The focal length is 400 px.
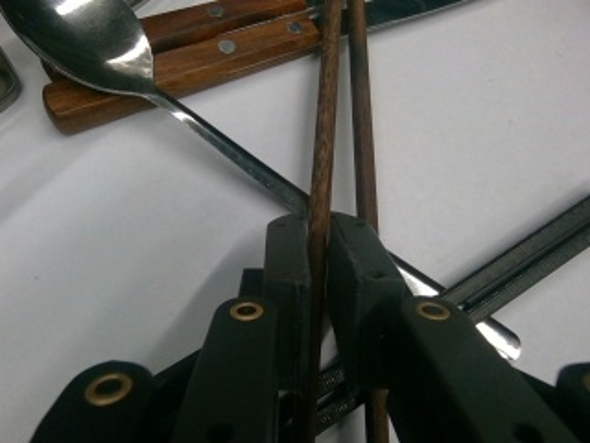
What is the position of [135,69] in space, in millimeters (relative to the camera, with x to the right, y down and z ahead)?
(-50, -48, 123)

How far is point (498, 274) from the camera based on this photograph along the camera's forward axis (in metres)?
0.122

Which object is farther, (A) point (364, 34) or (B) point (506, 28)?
(B) point (506, 28)

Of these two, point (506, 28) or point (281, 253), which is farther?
point (506, 28)

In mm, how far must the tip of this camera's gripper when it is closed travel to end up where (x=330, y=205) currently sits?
13

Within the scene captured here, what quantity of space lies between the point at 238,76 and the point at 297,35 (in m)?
0.027

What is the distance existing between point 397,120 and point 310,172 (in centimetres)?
4.1

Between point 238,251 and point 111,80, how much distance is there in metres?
0.065

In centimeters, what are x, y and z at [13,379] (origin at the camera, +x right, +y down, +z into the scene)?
(-6.8, 3.8, 9.3)

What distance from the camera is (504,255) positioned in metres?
0.124

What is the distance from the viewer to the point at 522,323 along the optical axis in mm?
119

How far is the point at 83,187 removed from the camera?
11.8cm

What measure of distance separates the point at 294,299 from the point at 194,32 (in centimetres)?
11.2

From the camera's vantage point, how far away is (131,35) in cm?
12.2

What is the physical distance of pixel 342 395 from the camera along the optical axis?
0.087 meters

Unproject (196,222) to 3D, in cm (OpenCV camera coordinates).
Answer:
(-2.9, 0.0, 11.8)

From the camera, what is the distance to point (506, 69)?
0.169 metres

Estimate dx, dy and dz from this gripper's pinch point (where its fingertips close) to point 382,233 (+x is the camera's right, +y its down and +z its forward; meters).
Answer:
(0.022, -0.004, 0.012)

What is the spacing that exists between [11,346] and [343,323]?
82mm

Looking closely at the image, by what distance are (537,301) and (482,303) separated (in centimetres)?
2.1

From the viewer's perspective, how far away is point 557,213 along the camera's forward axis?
5.48 inches

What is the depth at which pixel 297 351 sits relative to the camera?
74 millimetres

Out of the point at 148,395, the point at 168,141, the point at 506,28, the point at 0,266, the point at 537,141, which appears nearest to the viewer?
the point at 148,395

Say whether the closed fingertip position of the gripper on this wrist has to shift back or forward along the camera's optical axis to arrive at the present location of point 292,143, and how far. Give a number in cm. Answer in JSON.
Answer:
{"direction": "forward", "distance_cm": 2.2}

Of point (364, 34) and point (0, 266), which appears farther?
point (364, 34)

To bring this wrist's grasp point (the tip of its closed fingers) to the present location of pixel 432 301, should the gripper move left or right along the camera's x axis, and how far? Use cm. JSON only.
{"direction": "right", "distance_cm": 1.9}

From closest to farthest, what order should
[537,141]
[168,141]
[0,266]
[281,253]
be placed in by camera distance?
[281,253], [0,266], [168,141], [537,141]
